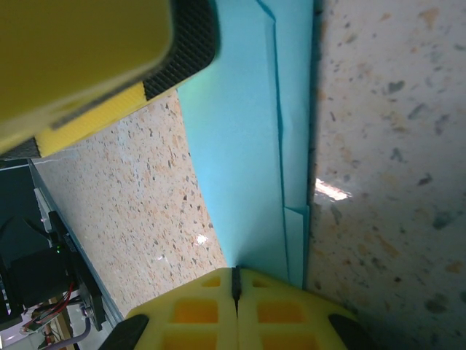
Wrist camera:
the blue paper @ [245, 106] relative to gripper	Right 1 millimeter / up 57 millimeters / forward 1 millimeter.
